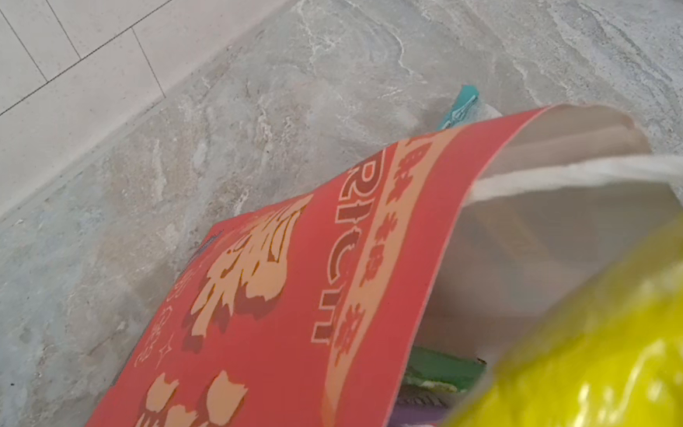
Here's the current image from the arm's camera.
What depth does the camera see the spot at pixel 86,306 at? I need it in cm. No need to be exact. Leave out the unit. 41
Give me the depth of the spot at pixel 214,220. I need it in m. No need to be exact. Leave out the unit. 0.44
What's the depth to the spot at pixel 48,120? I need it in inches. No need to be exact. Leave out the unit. 20
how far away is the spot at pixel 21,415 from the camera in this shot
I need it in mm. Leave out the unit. 373
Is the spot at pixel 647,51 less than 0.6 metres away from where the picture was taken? yes
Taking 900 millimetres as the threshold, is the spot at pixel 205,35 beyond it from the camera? no
